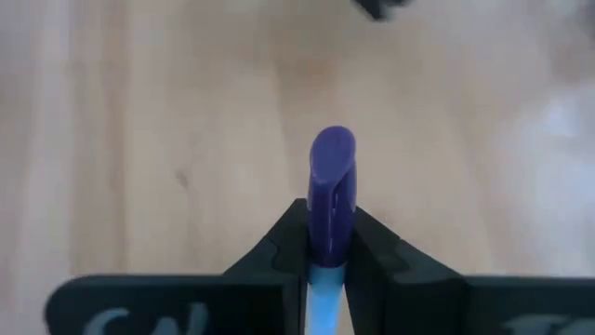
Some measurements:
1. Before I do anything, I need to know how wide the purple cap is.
0.5 inches
